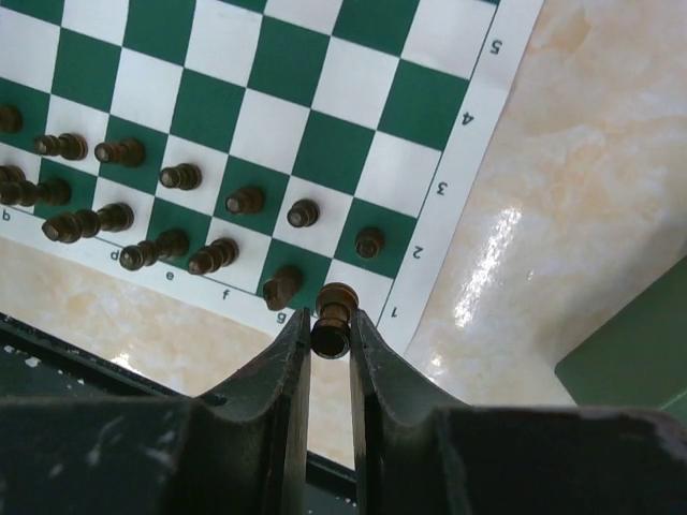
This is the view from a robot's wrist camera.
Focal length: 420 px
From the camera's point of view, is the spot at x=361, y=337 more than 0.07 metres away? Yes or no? yes
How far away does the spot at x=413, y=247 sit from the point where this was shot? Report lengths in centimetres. 23.4 centimetres
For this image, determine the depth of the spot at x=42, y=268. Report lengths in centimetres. 26.7 centimetres
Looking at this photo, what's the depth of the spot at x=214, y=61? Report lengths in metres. 0.225 metres
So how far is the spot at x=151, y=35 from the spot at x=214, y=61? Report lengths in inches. 1.5 inches
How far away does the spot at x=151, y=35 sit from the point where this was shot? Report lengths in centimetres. 22.6 centimetres
